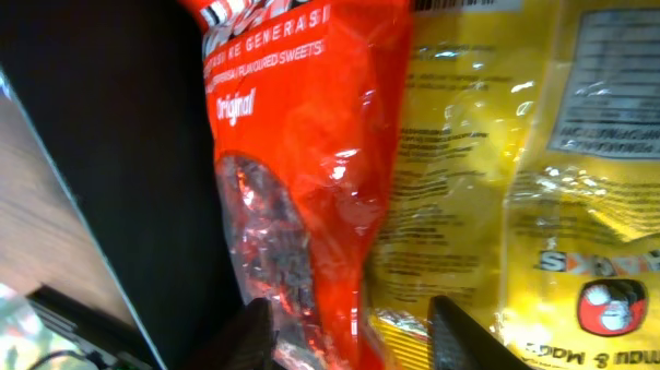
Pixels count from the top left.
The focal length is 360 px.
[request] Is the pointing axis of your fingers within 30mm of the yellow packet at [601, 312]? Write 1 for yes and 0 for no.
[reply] 0
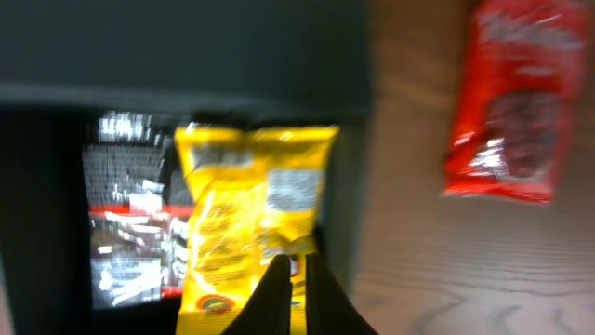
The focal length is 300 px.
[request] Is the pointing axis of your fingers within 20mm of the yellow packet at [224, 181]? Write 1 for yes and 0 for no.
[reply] 0
